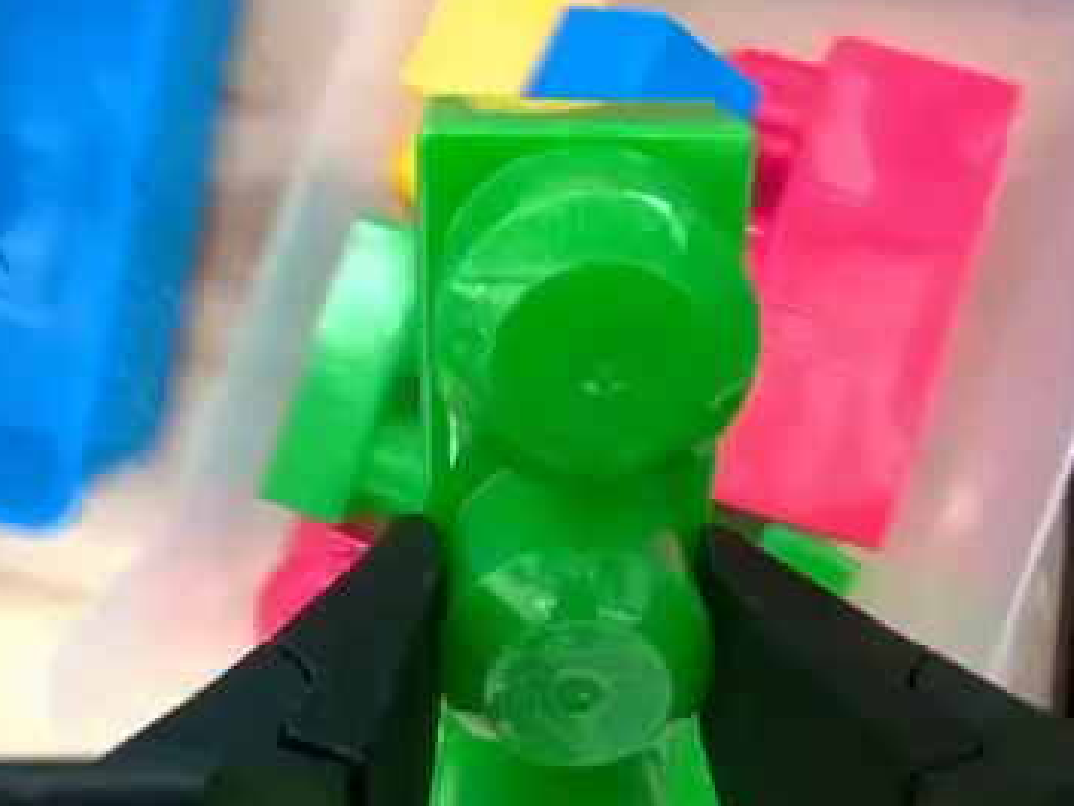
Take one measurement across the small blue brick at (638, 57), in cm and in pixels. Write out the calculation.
Actual size ≈ 3.5 cm
Edges: (546, 49), (734, 67)
Size in pixels = sqrt((734 - 546)^2 + (67 - 49)^2) = 189 px
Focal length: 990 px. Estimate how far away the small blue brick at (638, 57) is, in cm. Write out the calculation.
Depth = focal length * actual size / size in pixels = 990 * 3.5 / 189 = 18.3 cm
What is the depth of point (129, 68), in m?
0.247
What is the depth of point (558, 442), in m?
0.086
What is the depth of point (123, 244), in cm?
18.9
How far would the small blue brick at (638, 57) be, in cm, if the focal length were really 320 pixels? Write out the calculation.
Depth = focal length * actual size / size in pixels = 320 * 3.5 / 189 = 5.9 cm
